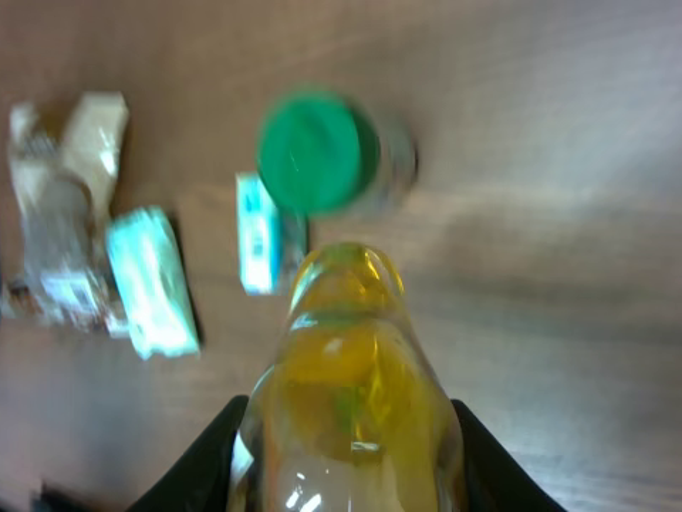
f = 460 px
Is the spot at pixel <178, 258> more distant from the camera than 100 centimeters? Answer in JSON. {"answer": false}
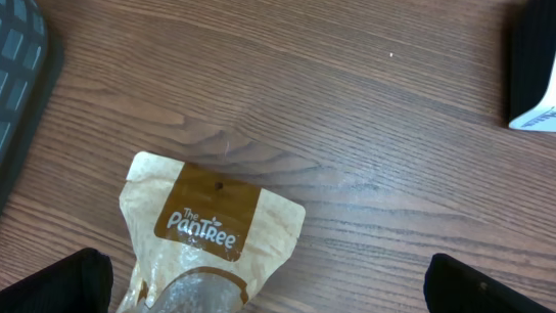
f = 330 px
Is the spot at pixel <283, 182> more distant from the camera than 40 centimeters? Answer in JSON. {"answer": false}
